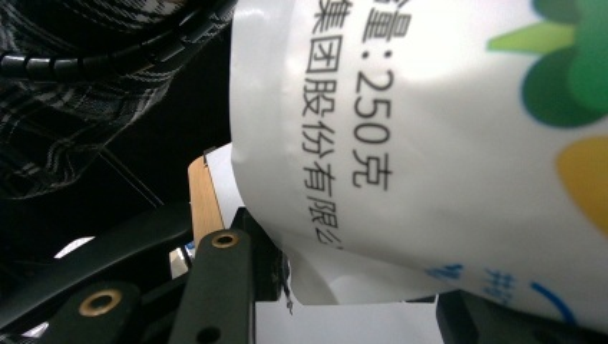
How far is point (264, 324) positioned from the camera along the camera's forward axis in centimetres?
20.1

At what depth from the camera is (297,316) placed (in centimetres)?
19.8

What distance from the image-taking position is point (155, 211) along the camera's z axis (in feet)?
1.401

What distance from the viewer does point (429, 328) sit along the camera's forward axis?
0.167 metres

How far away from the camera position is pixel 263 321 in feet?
0.667

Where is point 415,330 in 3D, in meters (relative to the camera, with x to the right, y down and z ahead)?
(0.061, 0.087, 0.169)

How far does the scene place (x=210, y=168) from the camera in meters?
0.416

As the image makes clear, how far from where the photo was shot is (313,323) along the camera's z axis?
0.191 meters

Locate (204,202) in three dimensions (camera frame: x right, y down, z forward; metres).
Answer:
(-0.117, 0.037, 0.370)

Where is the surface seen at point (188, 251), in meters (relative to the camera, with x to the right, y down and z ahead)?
(-0.144, 0.100, 0.389)

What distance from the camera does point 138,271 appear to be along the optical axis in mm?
374

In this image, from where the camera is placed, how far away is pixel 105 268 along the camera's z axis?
0.359 meters
